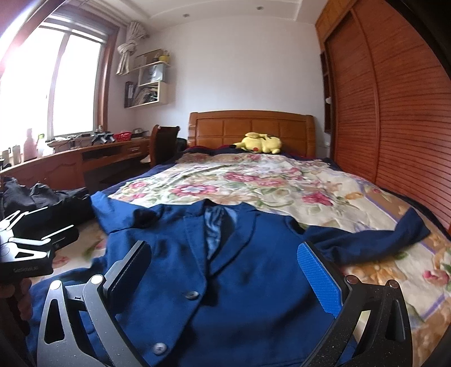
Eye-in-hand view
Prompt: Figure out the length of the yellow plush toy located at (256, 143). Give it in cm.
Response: 38.2

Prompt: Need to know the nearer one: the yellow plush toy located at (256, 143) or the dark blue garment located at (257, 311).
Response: dark blue garment

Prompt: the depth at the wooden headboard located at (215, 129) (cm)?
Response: 183.4

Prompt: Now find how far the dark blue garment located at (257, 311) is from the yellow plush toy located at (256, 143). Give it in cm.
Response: 156.1

